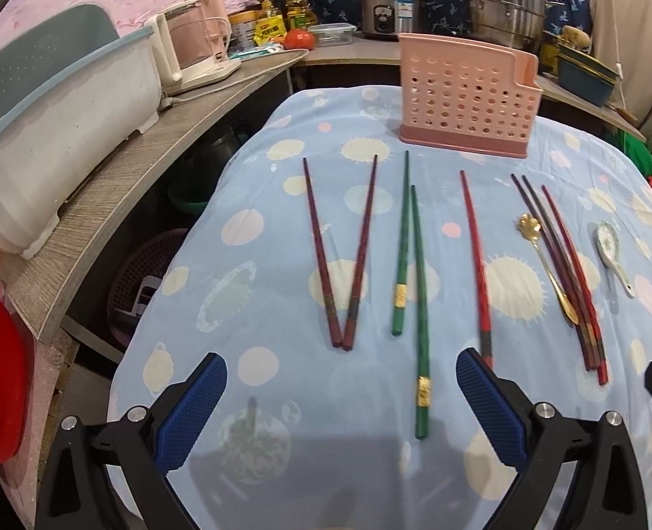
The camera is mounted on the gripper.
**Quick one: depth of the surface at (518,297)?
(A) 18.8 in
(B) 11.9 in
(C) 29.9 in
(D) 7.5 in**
(D)

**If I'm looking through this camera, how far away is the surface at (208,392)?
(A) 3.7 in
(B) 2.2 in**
(A)

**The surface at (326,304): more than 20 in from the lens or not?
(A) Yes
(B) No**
(B)

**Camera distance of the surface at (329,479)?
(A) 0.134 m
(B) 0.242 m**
(A)

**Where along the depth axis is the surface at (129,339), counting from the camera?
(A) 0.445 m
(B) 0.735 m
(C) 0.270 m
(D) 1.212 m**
(A)

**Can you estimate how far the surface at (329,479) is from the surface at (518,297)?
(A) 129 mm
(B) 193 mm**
(B)

